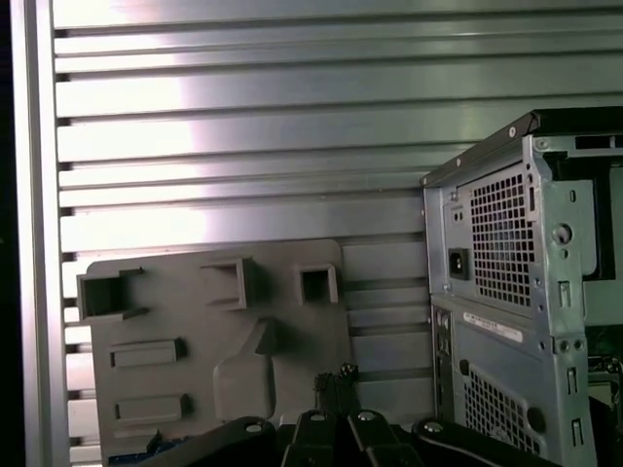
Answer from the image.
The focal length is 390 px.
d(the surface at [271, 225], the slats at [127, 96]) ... 171 millimetres
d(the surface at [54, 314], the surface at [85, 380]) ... 63 millimetres
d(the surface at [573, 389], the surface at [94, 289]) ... 316 millimetres
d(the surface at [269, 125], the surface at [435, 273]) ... 193 millimetres
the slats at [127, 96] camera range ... 337 millimetres
